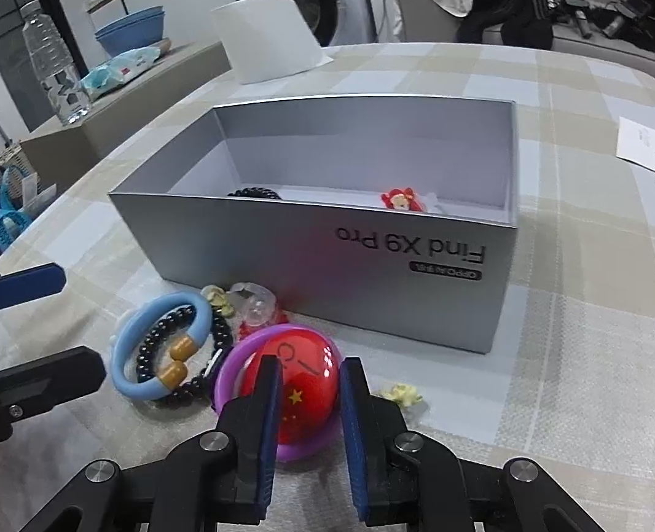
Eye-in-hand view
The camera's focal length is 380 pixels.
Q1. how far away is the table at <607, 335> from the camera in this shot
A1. 12.8 centimetres.

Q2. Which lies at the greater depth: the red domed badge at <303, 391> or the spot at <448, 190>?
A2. The spot at <448, 190>.

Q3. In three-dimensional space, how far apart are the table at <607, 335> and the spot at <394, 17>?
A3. 140.7 centimetres.

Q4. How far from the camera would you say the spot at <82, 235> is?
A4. 27.4 centimetres.

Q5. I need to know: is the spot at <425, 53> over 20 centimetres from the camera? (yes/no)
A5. Yes.

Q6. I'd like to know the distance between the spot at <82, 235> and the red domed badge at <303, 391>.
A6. 26.5 centimetres.

